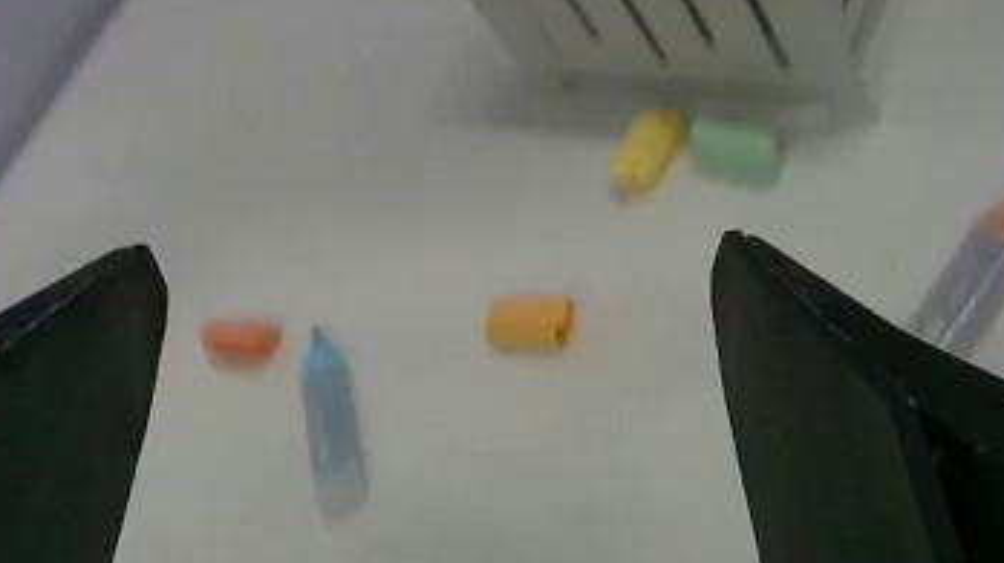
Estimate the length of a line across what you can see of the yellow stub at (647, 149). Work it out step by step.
Physical size ≈ 4.8 cm
Opposite edges: (619, 195), (673, 109)
Size in pixels = sqrt((673 - 619)^2 + (195 - 109)^2) = 102 px
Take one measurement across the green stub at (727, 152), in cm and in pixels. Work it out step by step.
Physical size ≈ 4.3 cm
Opposite edges: (687, 147), (779, 159)
Size in pixels = sqrt((779 - 687)^2 + (159 - 147)^2) = 93 px
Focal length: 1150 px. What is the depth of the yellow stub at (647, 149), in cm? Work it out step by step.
Depth = focal length * physical size / size in pixels = 1150 * 4.8 / 102 = 54.1 cm
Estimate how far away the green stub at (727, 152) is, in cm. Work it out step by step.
Depth = focal length * physical size / size in pixels = 1150 * 4.3 / 93 = 53.2 cm
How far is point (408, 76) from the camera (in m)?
0.69
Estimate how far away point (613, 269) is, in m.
0.53
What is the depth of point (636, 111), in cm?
57.7
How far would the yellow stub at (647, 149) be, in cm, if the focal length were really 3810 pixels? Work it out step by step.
Depth = focal length * physical size / size in pixels = 3810 * 4.8 / 102 = 179.3 cm
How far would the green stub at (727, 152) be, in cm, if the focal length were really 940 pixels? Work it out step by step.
Depth = focal length * physical size / size in pixels = 940 * 4.3 / 93 = 43.5 cm
